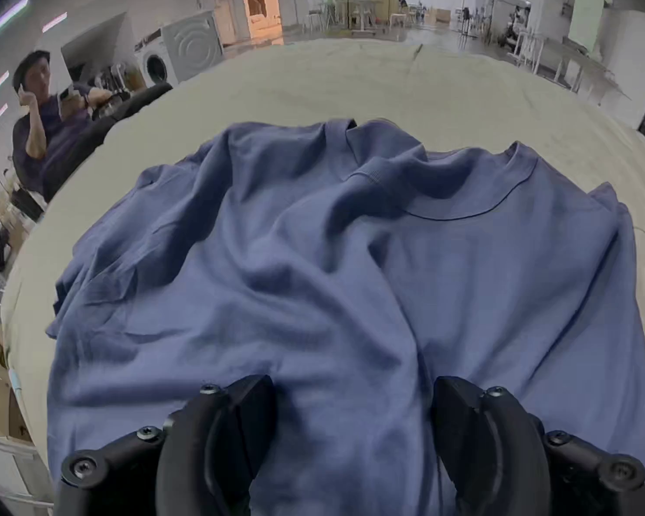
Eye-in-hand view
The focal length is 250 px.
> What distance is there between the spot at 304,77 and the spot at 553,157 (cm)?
roughly 49.3 centimeters
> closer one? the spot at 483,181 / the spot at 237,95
Closer: the spot at 483,181
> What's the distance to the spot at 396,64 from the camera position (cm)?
Its depth is about 48.3 centimeters.
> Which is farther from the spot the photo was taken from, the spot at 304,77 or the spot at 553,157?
The more distant is the spot at 304,77.
